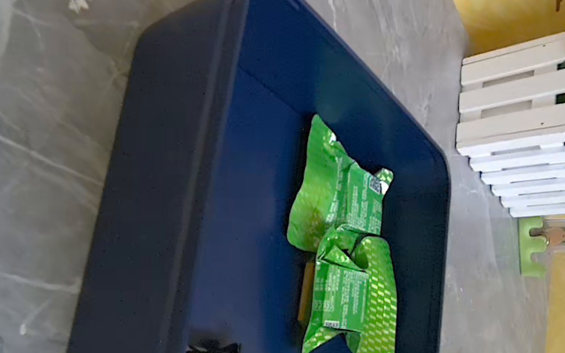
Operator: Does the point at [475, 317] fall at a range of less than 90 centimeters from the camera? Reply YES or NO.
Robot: YES
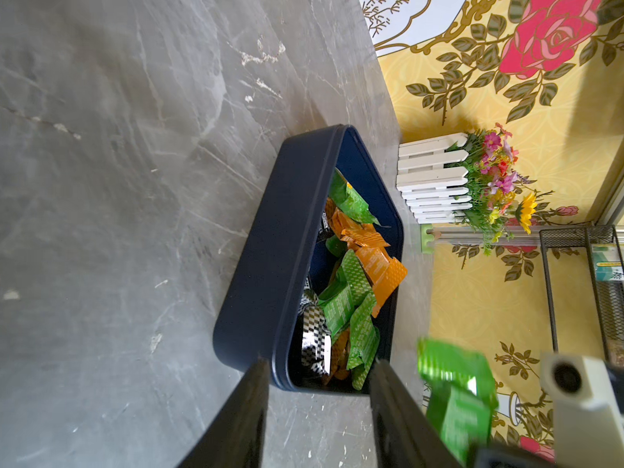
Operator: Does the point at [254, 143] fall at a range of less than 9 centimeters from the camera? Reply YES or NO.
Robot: NO
